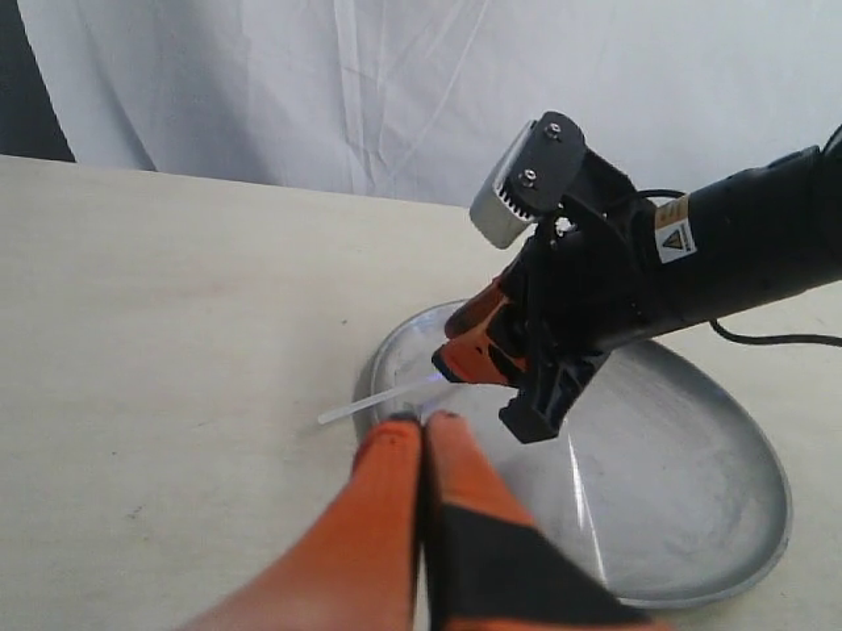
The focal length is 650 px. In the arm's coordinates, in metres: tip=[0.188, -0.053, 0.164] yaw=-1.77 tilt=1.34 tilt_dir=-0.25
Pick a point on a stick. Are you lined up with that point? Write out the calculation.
Stick: at (375, 400)
Going straight down, the gripper lands: below the picture
Offset right in the picture ≈ 0.010 m
Offset up in the picture ≈ 0.203 m
Picture right, in the arm's axes = (cos(yaw), sin(yaw)) = (cos(-1.77), sin(-1.77)) = (-0.198, -0.980)
Picture up, in the arm's axes = (-sin(yaw), cos(yaw)) = (0.980, -0.198)
Move = offset right × picture right + offset up × picture up = 0.010 × (-0.198, -0.980) + 0.203 × (0.980, -0.198) = (0.197, -0.050) m
Goal = tip + move = (0.188, -0.053) + (0.197, -0.050) = (0.385, -0.103) m
Distance to move = √(0.197² + (-0.050)²) = 0.203 m
Lined up (within 0.02 m)? 0.203 ≥ 0.02, so no
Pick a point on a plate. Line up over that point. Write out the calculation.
Plate: at (683, 501)
Going straight down, the gripper lands: below the picture
Offset right in the picture ≈ 0.195 m
Offset up in the picture ≈ 0.164 m
Picture right, in the arm's axes = (cos(yaw), sin(yaw)) = (cos(-1.77), sin(-1.77)) = (-0.198, -0.980)
Picture up, in the arm's axes = (-sin(yaw), cos(yaw)) = (0.980, -0.198)
Move = offset right × picture right + offset up × picture up = 0.195 × (-0.198, -0.980) + 0.164 × (0.980, -0.198) = (0.122, -0.224) m
Goal = tip + move = (0.188, -0.053) + (0.122, -0.224) = (0.310, -0.277) m
Distance to move = √(0.122² + (-0.224)²) = 0.255 m
Lined up before moving (within 0.02 m)? 0.255 ≥ 0.02, so no
